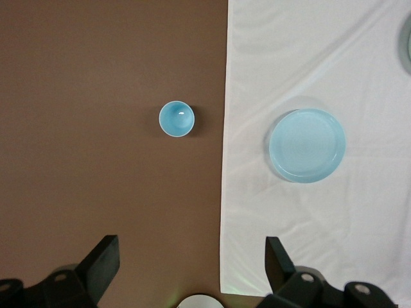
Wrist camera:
1. the blue plate located at [308, 145] how wide
About 7.5 in.
2. At what distance from the camera does the blue plate located at [308, 145] appear?
About 24.2 in.
